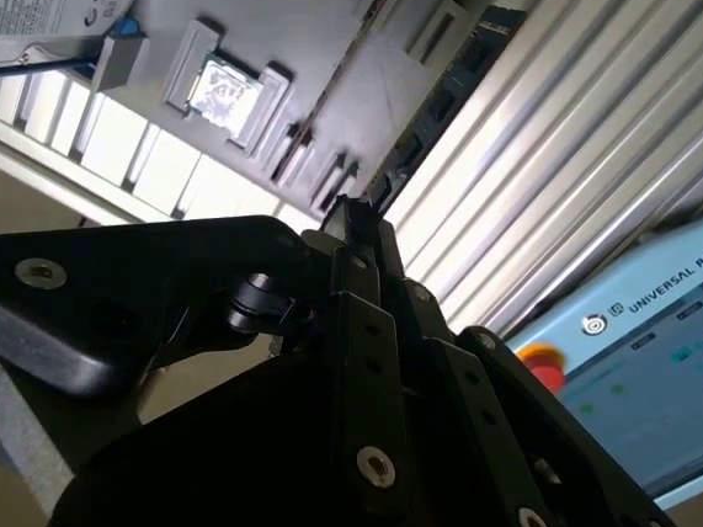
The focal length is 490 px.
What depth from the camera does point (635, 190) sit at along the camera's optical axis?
12.77 inches

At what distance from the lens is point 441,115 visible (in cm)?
14.8

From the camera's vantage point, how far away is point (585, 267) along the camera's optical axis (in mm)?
354

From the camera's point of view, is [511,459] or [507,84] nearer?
[511,459]

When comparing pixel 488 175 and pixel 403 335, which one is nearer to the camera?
pixel 403 335

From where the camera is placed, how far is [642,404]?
1.230ft

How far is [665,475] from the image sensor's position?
406 mm

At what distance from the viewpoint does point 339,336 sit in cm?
8.6

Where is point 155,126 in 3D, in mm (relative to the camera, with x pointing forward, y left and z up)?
(319, 130, 91)

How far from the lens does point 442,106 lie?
0.148 m

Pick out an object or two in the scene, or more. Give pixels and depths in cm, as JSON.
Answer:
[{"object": "ram", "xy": [344, 62], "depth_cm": 29.0}]

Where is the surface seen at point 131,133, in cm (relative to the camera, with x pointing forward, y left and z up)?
(32.3, 14.8, 8.7)

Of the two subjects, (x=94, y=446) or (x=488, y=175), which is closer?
(x=94, y=446)

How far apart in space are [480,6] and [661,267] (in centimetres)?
20.0

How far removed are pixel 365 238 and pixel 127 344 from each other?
0.272ft

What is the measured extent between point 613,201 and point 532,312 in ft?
0.325

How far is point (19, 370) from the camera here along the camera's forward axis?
6.6 cm

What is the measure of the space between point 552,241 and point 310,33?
0.214 m
